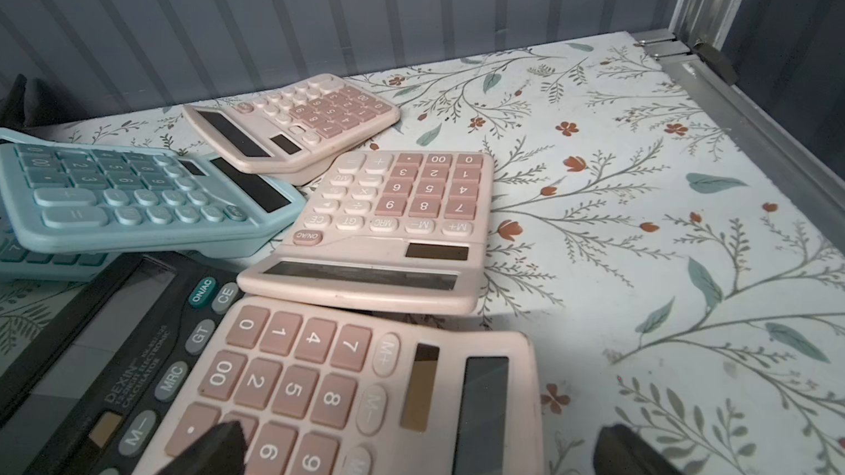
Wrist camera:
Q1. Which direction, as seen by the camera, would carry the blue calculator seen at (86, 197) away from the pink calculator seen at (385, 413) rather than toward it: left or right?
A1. Left.

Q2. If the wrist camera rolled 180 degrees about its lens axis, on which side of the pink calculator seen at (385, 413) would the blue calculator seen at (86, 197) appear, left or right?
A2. Right.

